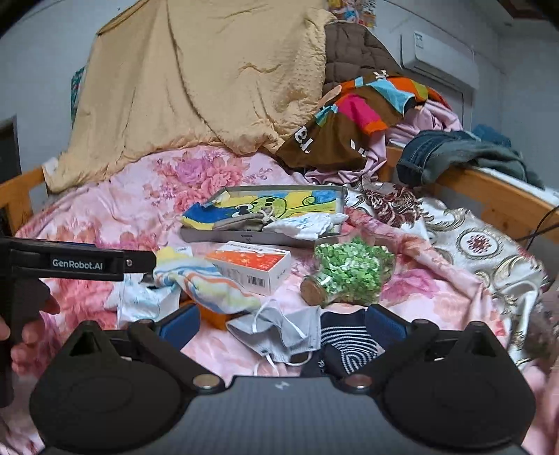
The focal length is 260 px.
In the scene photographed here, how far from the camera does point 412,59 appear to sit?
121.5 centimetres

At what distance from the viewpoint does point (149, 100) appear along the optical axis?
85.1cm

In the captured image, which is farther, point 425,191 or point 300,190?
point 300,190

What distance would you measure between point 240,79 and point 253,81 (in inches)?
2.40

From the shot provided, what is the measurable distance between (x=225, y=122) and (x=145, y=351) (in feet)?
3.216

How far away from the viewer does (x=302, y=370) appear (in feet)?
0.824

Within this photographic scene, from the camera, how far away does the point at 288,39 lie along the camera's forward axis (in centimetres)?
92.5

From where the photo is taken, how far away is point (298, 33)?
0.856 metres

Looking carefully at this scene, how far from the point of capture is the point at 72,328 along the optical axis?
0.254 metres

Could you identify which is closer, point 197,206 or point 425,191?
point 425,191

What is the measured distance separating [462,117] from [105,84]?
100.86 inches

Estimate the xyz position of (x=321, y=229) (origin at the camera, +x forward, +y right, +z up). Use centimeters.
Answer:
(45.1, 6.8, 2.4)

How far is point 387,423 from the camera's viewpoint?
0.040 m

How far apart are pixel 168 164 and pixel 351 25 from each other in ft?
3.184

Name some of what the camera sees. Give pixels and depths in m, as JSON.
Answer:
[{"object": "grey face mask", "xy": [279, 332], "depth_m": 0.267}, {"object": "navy striped sock", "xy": [349, 341], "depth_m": 0.282}]

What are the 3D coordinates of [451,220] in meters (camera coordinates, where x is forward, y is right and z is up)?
(0.405, 0.312, 0.042)

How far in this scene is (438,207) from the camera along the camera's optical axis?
1.448 feet

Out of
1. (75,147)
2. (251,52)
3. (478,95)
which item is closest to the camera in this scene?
(75,147)
